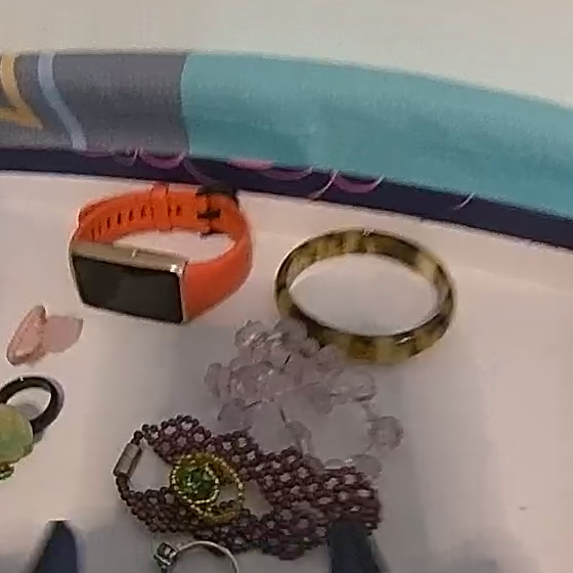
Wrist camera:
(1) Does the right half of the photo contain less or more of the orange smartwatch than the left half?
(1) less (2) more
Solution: 1
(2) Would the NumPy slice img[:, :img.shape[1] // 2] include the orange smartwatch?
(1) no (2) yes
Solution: 2
